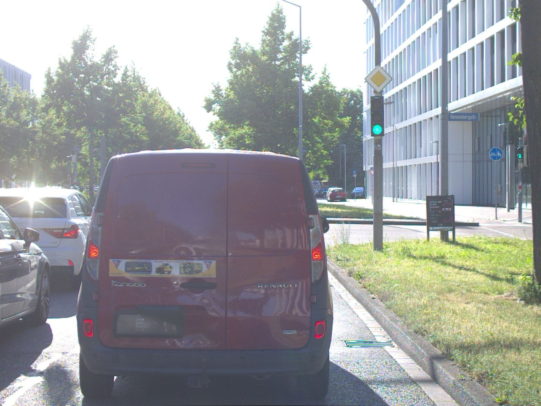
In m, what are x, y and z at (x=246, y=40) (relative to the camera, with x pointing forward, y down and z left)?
(69.14, -9.66, 1.43)

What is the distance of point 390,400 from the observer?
8437mm

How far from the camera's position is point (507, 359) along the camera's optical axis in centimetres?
933

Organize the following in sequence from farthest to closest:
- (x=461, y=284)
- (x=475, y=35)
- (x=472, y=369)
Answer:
1. (x=475, y=35)
2. (x=461, y=284)
3. (x=472, y=369)

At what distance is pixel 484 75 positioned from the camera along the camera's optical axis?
7306 cm

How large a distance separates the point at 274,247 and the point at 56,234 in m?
8.67

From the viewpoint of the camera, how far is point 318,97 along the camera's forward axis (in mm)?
66006

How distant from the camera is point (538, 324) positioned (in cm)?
1160

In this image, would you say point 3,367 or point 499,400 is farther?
point 3,367

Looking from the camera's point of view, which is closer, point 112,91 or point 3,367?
point 3,367

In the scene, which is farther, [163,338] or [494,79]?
[494,79]

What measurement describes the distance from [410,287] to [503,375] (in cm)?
693

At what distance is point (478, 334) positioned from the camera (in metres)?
10.8

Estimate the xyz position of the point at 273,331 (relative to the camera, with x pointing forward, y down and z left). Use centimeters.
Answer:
(758, 83, -2)

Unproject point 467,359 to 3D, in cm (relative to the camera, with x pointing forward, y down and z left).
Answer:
(924, 124, -157)

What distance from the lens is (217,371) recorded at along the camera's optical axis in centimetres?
754

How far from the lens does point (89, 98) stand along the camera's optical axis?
67594mm

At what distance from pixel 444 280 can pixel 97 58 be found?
54271mm

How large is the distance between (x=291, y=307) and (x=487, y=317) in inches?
196

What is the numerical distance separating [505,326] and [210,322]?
15.2ft

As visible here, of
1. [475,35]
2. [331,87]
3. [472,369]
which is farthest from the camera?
[475,35]

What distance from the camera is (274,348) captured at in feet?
24.9

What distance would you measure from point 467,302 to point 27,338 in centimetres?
528
